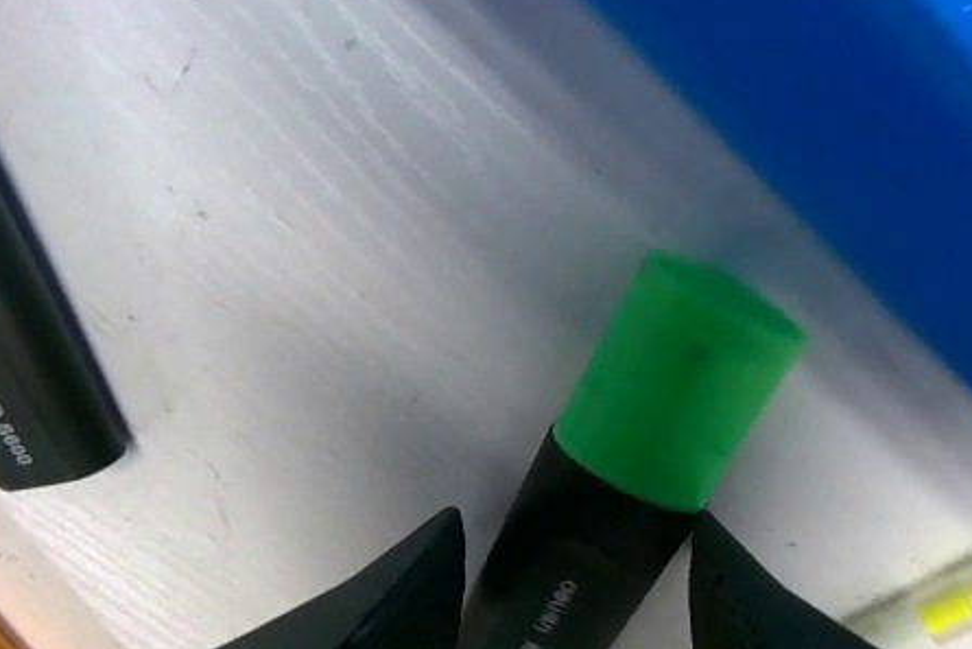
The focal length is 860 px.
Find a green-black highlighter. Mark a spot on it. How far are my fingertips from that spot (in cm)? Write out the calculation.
Where the fingertips would meet: at (573, 532), depth ≈ 14.9 cm
Green-black highlighter: at (693, 352), depth ≈ 12.3 cm
Forward = object depth − fingertip depth = 12.3 − 14.9 = -2.6 cm
Right of the fingertips ≈ 1.8 cm
Down from the fingertips ≈ -2.9 cm
Straight-line distance = √(forward² + right² + down²) = √((-2.6)² + 1.8² + (-2.9)²) = 4.3 cm
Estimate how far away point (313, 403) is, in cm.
14.5
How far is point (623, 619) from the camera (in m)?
0.146
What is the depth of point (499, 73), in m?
0.119
